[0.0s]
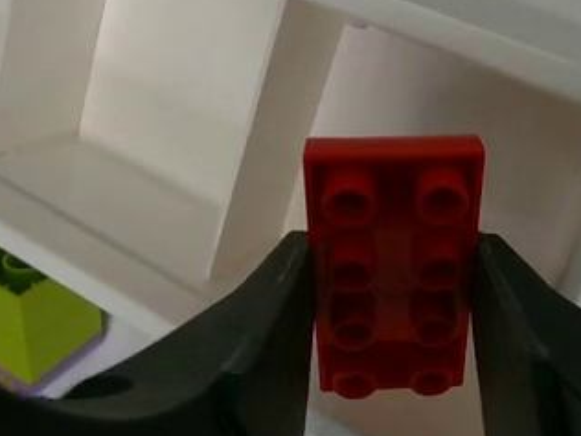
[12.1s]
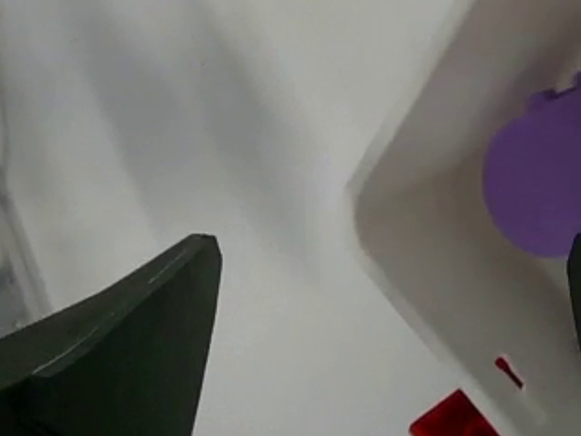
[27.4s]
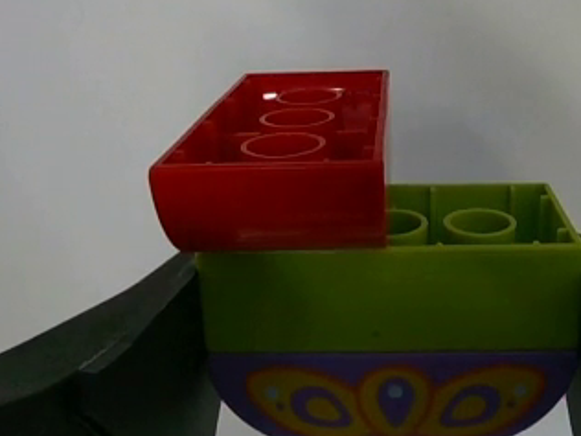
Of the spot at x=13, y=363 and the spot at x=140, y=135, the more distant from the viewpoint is the spot at x=140, y=135.
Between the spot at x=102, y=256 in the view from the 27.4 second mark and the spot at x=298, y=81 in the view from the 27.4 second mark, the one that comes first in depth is the spot at x=298, y=81 in the view from the 27.4 second mark.
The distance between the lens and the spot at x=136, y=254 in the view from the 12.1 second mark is 16 inches.
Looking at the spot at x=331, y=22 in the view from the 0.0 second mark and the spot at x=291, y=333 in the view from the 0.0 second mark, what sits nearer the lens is the spot at x=291, y=333 in the view from the 0.0 second mark.
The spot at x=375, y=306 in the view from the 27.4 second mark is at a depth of 5 inches.
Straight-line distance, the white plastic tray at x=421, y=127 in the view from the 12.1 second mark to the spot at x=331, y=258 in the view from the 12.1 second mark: 5 inches.
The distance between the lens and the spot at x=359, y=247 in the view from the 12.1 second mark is 8 inches.
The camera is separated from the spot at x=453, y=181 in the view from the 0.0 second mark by 5 inches.
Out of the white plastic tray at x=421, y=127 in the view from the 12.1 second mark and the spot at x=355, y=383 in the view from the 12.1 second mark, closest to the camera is the white plastic tray at x=421, y=127 in the view from the 12.1 second mark.
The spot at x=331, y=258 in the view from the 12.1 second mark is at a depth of 12 inches.
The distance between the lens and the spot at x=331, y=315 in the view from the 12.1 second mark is 12 inches.
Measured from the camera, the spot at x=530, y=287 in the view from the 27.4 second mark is 4 inches away.
